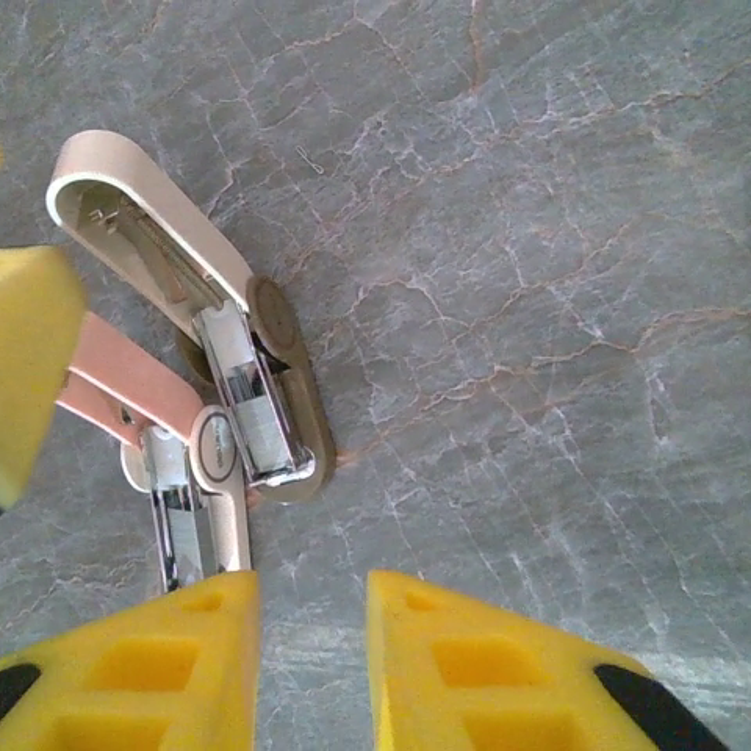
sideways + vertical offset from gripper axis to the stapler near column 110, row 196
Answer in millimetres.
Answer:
45 mm left, 48 mm up
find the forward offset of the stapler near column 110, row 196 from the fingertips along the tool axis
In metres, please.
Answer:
~0.070 m
